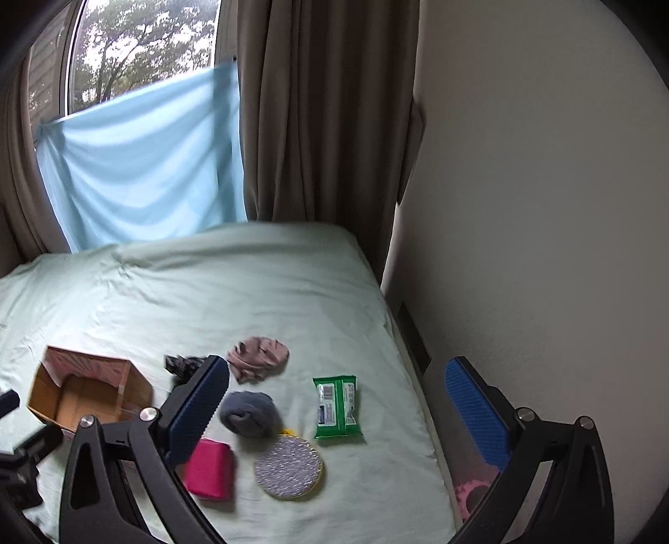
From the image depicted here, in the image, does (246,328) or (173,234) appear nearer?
(246,328)

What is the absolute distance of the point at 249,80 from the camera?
52.0 cm

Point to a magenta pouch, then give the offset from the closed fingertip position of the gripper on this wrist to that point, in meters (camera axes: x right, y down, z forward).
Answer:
[209,469], offset (-0.172, 0.223, 0.124)

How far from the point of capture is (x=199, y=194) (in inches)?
33.76

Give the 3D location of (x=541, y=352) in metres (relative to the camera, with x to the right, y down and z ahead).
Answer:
(0.327, 0.112, 0.295)

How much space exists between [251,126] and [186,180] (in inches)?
15.11

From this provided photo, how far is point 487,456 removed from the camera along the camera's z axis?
6.4cm

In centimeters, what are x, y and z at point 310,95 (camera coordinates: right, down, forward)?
(-6.7, -53.3, 59.6)

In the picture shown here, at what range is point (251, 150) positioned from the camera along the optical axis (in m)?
0.65

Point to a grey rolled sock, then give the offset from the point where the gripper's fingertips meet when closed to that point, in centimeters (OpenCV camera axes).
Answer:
(249,414), offset (-11.5, 14.4, 17.2)

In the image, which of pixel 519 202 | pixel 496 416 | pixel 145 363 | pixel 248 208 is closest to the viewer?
pixel 496 416

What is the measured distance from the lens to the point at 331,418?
1.146 feet

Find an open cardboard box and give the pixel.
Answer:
(88, 396)

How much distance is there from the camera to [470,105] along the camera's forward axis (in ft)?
1.29

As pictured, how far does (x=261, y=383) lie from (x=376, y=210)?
0.65 metres

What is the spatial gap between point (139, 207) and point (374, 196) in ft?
3.06

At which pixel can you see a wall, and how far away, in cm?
(544, 209), 28.3 cm

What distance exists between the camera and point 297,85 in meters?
0.56

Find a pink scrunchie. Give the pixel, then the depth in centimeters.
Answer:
[259, 356], 41.7 centimeters

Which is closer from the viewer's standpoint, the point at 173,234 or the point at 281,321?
the point at 281,321

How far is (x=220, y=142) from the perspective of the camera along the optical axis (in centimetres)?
75.9

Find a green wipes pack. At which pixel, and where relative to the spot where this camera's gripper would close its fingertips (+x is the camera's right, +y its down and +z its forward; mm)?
[337, 406], offset (4, 155, 234)

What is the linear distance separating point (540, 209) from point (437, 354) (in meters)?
0.45
